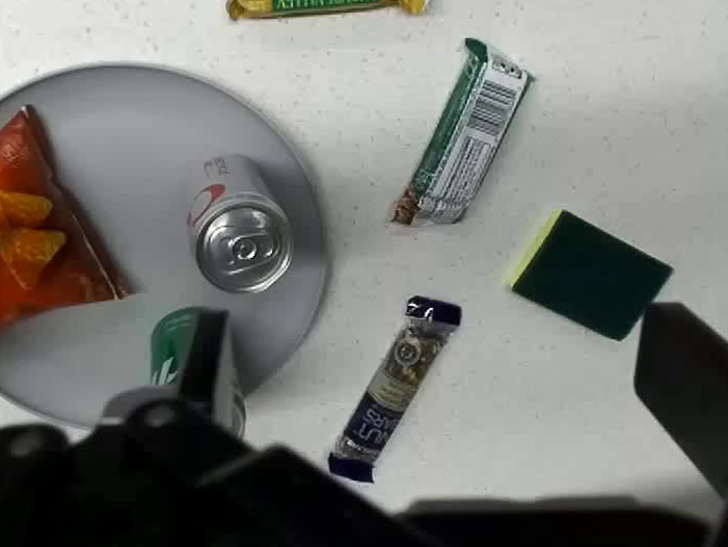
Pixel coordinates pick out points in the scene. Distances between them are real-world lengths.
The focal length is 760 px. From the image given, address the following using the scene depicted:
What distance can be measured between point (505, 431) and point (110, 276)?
0.345m

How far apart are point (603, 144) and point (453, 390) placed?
0.217 m

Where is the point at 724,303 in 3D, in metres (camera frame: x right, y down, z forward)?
(0.286, 0.023, 0.641)

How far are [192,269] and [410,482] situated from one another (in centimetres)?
26.9

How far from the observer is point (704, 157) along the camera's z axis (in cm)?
58.2

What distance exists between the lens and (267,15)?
458mm

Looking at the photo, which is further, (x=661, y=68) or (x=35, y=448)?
(x=661, y=68)

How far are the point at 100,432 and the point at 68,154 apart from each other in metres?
0.392

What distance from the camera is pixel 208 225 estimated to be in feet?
1.330

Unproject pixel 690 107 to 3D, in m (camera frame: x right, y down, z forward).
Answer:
(0.229, -0.118, 0.563)

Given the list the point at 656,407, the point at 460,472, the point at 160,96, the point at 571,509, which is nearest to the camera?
the point at 571,509

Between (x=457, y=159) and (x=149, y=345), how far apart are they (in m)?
0.251

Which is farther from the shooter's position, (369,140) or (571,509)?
(369,140)

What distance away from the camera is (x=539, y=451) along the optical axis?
2.173 ft

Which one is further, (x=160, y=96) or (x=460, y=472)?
(x=460, y=472)

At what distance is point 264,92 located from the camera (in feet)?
1.593

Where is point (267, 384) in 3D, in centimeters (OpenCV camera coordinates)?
(-7.4, 8.4, 57.2)

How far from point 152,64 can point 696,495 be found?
0.602m

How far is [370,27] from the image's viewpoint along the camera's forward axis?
48.6cm

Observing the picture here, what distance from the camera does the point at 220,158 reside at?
48.2 cm

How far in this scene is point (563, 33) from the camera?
518 mm

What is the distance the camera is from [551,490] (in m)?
0.684

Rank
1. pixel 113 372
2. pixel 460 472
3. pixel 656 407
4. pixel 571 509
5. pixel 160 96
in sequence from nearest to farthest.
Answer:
pixel 571 509
pixel 656 407
pixel 160 96
pixel 113 372
pixel 460 472
